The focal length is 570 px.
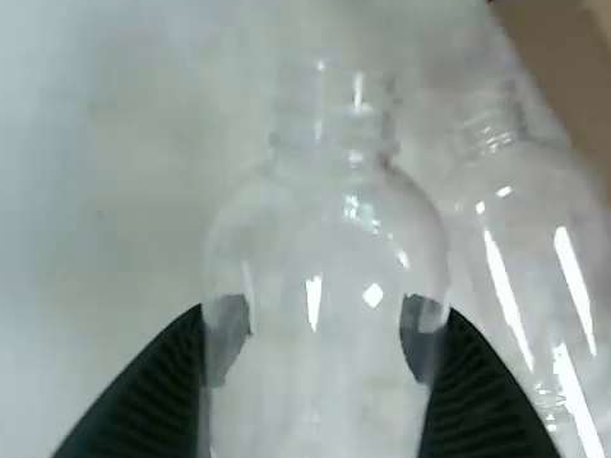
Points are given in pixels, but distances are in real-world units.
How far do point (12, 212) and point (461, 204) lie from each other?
5.00 inches

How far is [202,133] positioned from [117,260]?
4.5 cm

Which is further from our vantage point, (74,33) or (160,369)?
(74,33)

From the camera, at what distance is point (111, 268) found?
0.170 metres

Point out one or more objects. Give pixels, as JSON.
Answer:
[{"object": "open-necked bottle", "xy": [322, 227]}]

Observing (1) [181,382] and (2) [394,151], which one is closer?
(1) [181,382]

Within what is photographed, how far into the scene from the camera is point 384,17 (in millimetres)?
151

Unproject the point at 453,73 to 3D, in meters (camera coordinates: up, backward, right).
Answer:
(0.042, -0.154, 0.040)

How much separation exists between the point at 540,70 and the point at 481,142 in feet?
0.076

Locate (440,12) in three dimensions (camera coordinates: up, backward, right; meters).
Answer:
(0.056, -0.151, 0.035)

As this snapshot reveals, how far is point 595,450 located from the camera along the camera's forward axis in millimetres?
175

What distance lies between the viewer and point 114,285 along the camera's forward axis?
0.561 feet

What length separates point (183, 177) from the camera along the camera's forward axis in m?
0.163

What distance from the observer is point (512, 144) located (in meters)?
0.159

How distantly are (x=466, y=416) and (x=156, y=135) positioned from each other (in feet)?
0.362

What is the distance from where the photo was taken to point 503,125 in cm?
15.8

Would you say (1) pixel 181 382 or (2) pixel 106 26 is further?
(2) pixel 106 26

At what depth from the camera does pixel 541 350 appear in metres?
0.169
